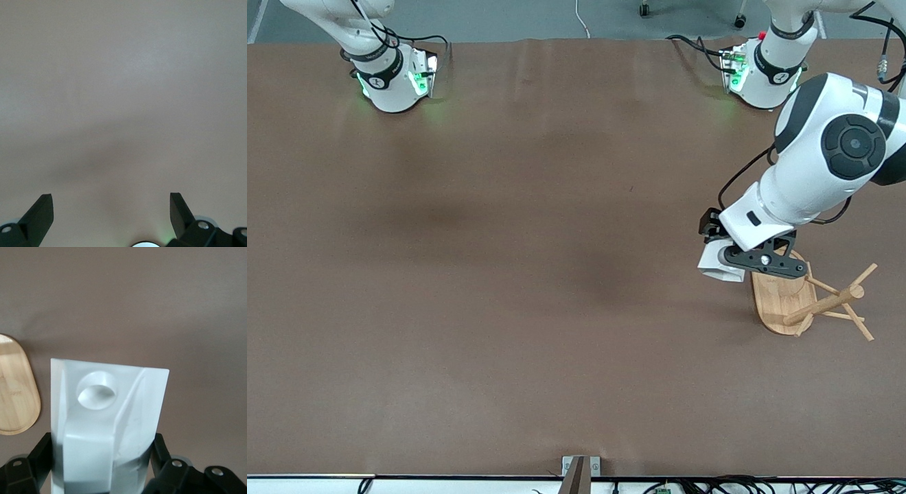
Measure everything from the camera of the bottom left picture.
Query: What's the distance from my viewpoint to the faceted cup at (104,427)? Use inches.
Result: The faceted cup at (104,427) sits 4.8 in from the camera.
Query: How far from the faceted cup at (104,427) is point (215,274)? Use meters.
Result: The 3D distance between point (215,274) and the faceted cup at (104,427) comes to 0.426 m.
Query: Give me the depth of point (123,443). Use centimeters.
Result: The distance between the lens and point (123,443) is 13.6 cm.
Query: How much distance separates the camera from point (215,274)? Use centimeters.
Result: The estimated depth of point (215,274) from the camera is 41.6 cm.
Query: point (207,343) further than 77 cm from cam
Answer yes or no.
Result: No.
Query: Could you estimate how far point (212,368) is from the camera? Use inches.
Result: Point (212,368) is at a depth of 17.9 in.
